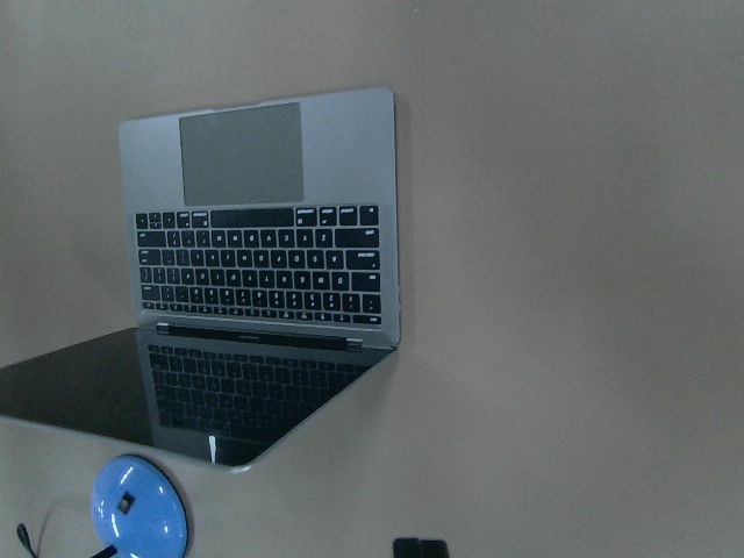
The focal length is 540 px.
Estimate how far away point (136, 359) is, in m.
0.46
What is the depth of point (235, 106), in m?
0.49
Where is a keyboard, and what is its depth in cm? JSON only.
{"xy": [293, 264], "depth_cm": 47.7}
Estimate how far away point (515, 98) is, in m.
0.39
